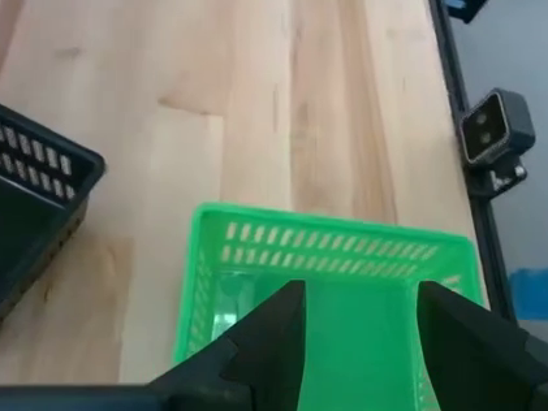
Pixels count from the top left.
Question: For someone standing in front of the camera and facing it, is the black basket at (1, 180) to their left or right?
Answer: right

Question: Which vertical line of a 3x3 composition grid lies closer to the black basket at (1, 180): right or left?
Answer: left

